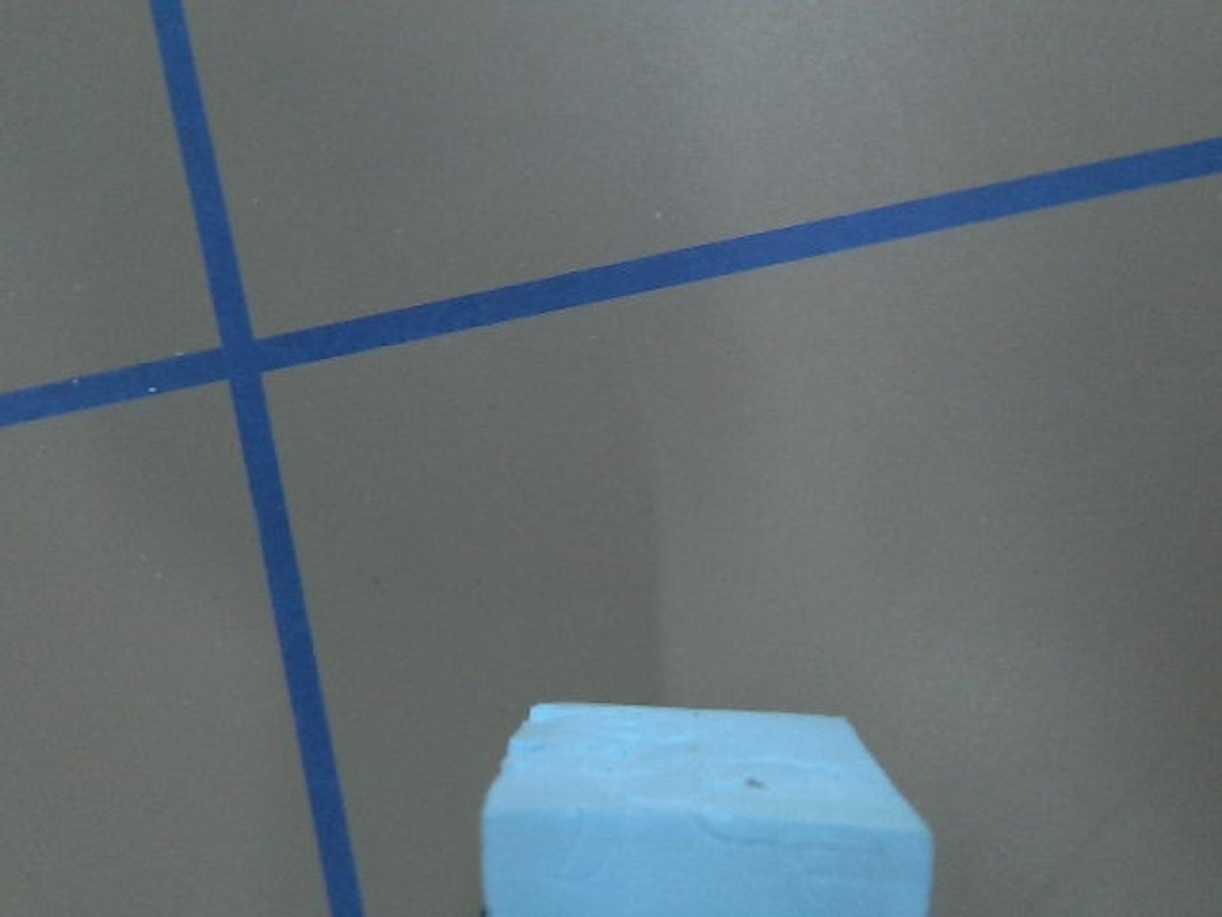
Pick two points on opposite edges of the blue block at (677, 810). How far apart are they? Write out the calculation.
Actual size ≈ 5.5 cm
Endpoints: (484, 810), (911, 810)
Size in pixels = 911 − 484 = 427 px
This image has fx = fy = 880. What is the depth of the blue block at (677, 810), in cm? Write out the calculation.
Distance = focal length × actual size / size in pixels = 880 × 5.5 / 427 = 11.3 cm
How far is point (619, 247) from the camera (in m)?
0.261
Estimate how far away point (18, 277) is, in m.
0.272
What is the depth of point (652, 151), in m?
0.261
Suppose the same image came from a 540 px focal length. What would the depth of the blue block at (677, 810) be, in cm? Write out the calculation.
Distance = focal length × actual size / size in pixels = 540 × 5.5 / 427 = 7.0 cm
